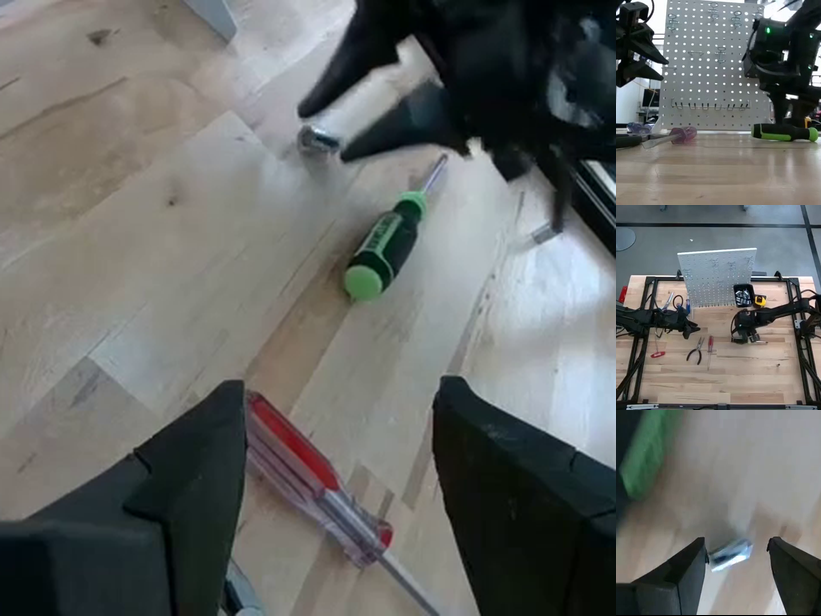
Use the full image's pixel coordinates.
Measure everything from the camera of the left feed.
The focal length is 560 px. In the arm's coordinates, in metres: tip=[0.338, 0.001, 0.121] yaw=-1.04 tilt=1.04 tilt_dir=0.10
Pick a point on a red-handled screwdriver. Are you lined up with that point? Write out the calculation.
Red-handled screwdriver: at (307, 479)
Where the gripper would land if it went straight down: (112, 522)
Offset right in the picture ≈ 0.074 m
Offset up in the picture ≈ 0.023 m
Picture right, in the arm's axes = (cos(yaw), sin(yaw)) = (cos(-1.04), sin(-1.04)) = (0.506, -0.862)
Picture up, in the arm's axes = (-sin(yaw), cos(yaw)) = (0.862, 0.506)
Move = offset right × picture right + offset up × picture up = 0.074 × (0.506, -0.862) + 0.023 × (0.862, 0.506) = (0.057, -0.052) m
New position = tip + move = (0.338, 0.001) + (0.057, -0.052) = (0.395, -0.051) m
Length of the move = √(0.057² + (-0.052)²) = 0.077 m
Lined up (within 0.02 m)? 0.077 ≥ 0.02, so no
